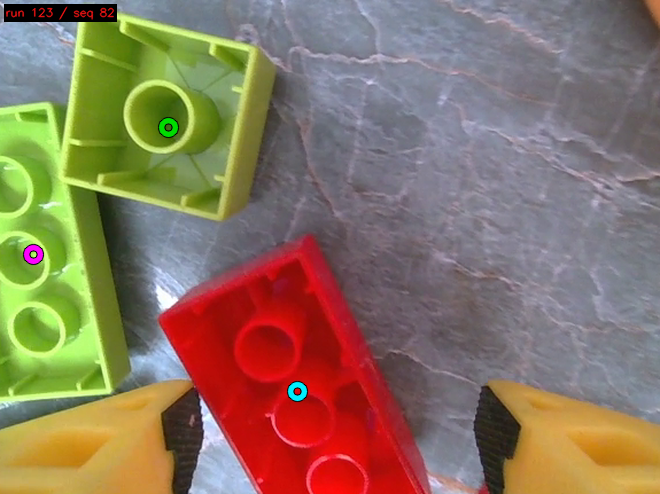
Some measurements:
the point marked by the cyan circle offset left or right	Left: 0.8 cm.
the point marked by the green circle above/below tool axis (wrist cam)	Up: 5.1 cm.
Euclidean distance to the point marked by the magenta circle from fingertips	7.5 cm.
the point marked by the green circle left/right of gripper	Left.
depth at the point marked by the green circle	9.5 cm.
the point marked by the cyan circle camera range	8.9 cm.
